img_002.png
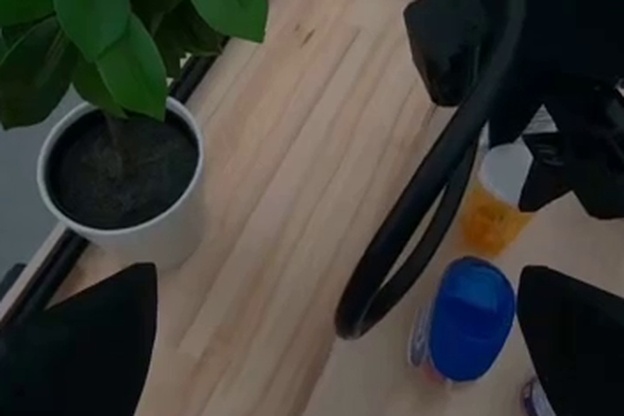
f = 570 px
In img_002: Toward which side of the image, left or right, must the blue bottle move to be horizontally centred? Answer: left
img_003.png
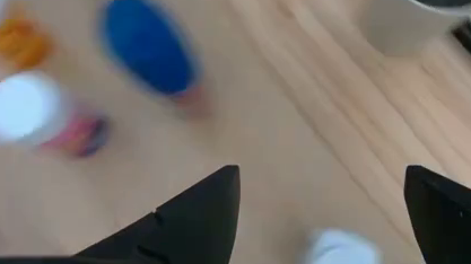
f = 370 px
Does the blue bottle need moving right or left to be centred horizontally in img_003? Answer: right
